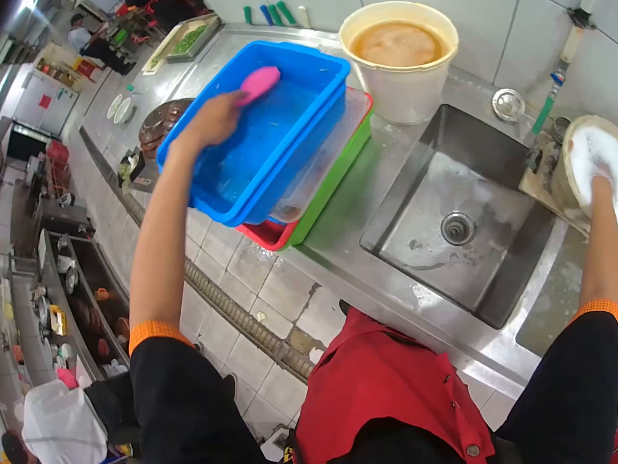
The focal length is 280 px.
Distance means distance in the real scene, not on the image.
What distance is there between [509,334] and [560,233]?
0.284m

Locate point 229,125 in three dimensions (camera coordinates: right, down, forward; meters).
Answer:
(-0.122, -0.156, 0.374)

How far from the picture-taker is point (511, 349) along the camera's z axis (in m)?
0.457

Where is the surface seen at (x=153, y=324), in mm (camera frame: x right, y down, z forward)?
(-178, 97, 257)

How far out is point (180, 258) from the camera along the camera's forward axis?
0.318 metres

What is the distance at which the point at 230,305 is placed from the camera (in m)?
1.780

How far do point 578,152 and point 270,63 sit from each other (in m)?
0.621

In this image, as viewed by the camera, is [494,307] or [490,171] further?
[490,171]

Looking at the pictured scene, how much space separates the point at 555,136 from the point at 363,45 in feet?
1.752

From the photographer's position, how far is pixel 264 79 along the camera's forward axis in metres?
0.444

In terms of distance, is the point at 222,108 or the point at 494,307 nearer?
the point at 222,108

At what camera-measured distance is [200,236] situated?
1905mm

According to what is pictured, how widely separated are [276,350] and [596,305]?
166.7 centimetres

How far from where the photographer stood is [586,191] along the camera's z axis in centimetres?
30.8

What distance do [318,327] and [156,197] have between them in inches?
53.08

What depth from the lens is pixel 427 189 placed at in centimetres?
89.6

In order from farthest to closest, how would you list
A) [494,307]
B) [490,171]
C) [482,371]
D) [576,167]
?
[490,171] > [494,307] > [482,371] > [576,167]

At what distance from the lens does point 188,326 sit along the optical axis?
73.72 inches

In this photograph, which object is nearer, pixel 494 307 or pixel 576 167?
pixel 576 167

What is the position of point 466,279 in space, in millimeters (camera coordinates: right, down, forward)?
(518, 155, 793)

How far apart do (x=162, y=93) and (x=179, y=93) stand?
12.1cm

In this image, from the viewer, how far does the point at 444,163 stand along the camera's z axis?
34.24 inches

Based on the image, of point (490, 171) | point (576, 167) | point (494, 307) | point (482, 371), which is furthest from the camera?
point (490, 171)
